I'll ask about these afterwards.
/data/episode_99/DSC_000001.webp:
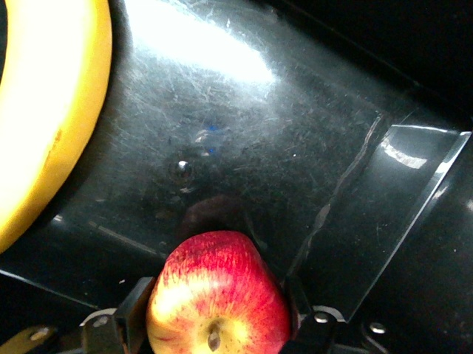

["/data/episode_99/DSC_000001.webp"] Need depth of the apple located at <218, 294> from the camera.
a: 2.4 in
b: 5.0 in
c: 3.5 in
b
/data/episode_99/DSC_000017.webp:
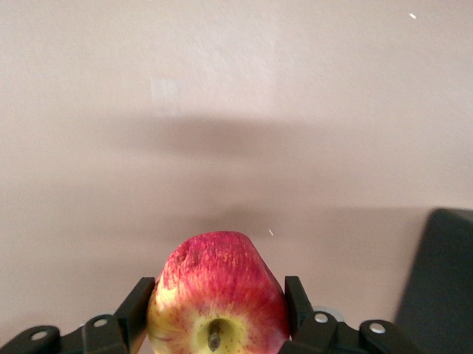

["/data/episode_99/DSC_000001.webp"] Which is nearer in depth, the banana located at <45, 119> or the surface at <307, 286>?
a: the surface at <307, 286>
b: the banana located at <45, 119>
b
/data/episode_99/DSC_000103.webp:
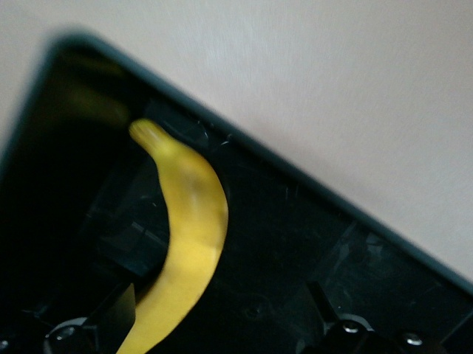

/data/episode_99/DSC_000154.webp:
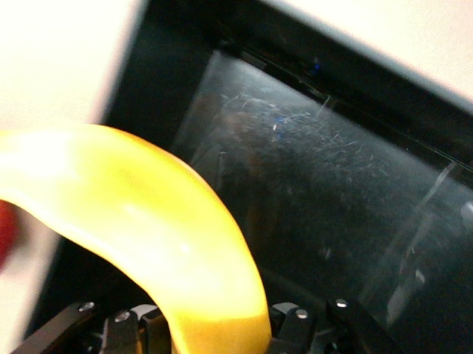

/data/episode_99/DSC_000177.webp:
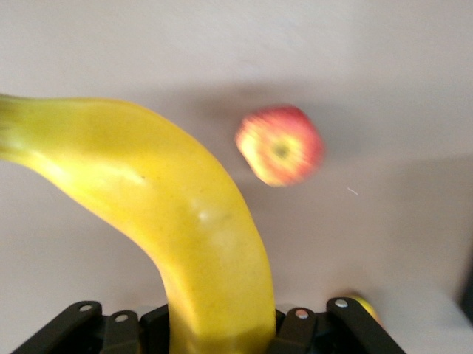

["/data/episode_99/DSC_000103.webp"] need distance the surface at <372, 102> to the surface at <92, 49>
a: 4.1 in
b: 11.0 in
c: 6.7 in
c
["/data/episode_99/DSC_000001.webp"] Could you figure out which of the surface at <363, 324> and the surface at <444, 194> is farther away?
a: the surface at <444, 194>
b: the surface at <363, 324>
a
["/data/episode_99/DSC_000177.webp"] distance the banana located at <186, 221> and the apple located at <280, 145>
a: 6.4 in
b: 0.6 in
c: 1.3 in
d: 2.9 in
a
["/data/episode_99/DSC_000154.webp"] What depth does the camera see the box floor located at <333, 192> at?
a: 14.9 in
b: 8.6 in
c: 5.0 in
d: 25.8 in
b
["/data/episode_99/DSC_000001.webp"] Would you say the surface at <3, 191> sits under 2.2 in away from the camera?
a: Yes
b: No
b
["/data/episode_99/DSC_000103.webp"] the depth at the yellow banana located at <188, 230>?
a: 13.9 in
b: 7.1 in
b
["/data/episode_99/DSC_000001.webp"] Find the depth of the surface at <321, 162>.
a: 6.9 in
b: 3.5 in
a
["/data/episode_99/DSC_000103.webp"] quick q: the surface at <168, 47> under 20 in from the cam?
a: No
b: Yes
b
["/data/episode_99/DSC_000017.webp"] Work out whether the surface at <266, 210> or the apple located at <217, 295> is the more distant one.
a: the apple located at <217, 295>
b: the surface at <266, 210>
b
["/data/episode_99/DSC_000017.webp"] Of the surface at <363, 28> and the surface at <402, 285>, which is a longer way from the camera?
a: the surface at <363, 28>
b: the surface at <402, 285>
b
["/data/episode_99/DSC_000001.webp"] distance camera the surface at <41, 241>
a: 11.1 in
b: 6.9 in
b
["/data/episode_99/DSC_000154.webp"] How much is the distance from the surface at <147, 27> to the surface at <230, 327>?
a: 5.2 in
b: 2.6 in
a
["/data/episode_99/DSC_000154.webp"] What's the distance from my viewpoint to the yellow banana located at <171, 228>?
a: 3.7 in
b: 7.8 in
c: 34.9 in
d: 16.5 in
a
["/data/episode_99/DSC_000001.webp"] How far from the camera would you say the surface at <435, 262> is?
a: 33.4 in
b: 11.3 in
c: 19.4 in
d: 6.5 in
d
